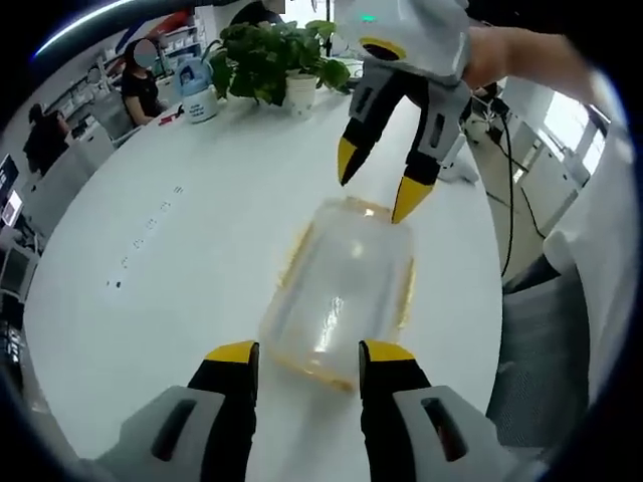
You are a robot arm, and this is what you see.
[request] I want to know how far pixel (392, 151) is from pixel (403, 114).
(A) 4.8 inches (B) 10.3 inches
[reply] B
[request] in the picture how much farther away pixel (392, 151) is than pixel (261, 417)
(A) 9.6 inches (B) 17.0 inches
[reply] A
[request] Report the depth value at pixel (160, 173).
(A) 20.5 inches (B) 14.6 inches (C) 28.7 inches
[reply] B
